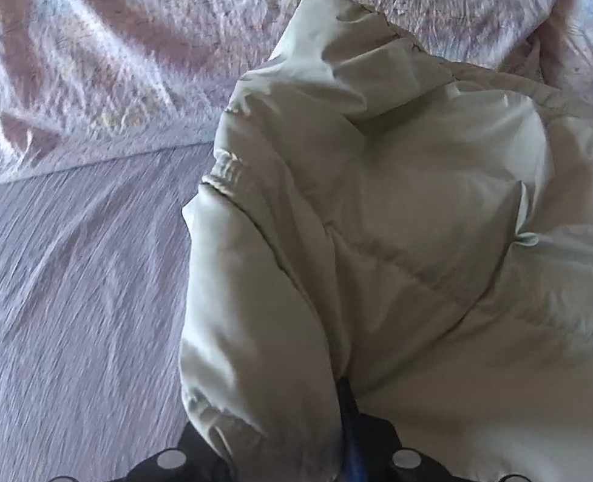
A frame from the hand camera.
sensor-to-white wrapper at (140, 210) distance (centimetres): not in frame
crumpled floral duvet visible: 1
